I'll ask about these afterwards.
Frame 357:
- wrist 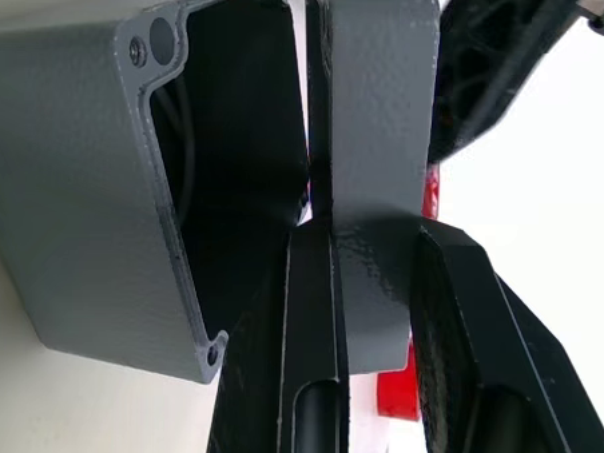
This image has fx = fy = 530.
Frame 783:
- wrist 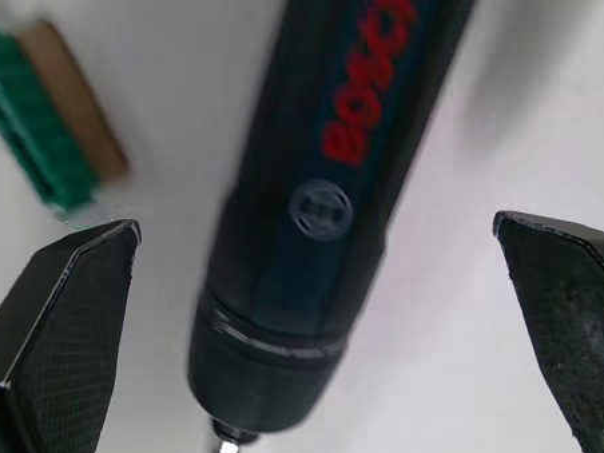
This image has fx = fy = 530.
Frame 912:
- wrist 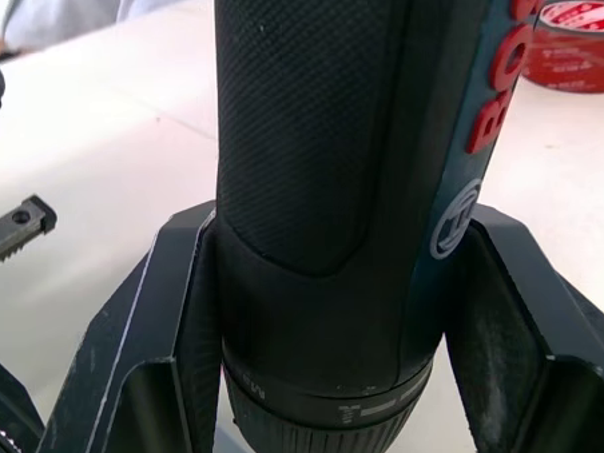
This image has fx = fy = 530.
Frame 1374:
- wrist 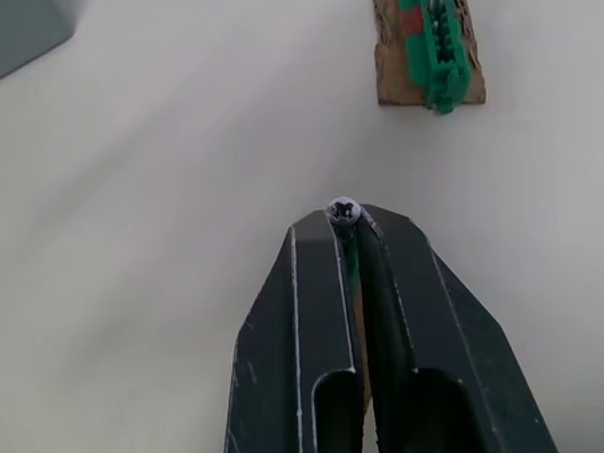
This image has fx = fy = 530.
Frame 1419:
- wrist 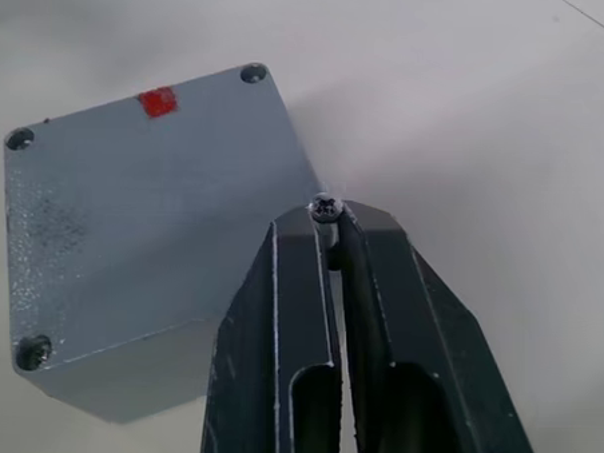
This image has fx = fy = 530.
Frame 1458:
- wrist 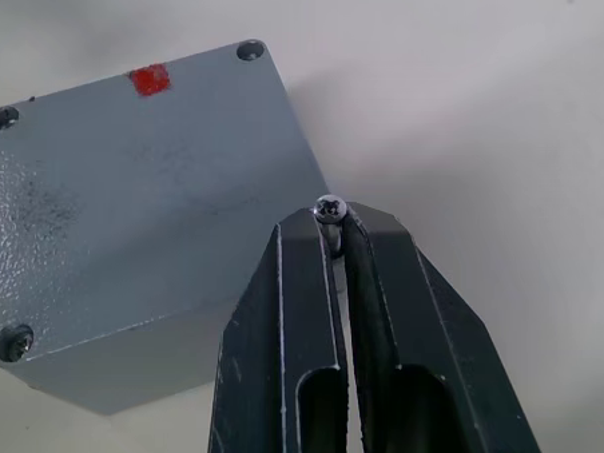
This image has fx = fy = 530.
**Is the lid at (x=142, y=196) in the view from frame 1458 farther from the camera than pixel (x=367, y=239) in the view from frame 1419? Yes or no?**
yes

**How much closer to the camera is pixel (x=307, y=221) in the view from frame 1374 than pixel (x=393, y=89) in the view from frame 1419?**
124 mm

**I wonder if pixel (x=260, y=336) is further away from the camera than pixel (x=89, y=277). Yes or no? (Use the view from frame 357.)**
no

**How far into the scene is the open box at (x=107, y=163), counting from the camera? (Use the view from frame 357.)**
about 82 mm

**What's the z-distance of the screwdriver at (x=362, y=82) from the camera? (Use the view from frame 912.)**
about 54 mm

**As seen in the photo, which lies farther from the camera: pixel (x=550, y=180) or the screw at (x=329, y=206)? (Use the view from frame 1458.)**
pixel (x=550, y=180)

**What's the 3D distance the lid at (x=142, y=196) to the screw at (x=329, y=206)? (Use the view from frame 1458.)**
about 46 mm

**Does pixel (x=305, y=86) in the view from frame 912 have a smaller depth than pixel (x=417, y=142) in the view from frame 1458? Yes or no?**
yes

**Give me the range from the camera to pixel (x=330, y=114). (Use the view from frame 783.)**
about 92 mm

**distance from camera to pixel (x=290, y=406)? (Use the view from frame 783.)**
about 122 mm

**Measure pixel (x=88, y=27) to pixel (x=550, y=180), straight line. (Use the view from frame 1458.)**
about 201 mm

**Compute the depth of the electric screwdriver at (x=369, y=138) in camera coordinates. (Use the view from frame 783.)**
about 94 mm

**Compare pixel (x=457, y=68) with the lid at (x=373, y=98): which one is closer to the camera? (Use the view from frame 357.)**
the lid at (x=373, y=98)

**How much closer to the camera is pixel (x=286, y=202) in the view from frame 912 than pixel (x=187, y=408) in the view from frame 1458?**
86 mm

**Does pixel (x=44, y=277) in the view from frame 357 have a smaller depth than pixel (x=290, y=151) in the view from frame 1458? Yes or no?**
yes

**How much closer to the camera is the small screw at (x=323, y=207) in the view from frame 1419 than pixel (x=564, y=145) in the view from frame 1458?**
80 mm

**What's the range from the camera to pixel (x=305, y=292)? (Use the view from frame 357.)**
about 73 mm

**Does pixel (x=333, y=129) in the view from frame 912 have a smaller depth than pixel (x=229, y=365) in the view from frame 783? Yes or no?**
yes

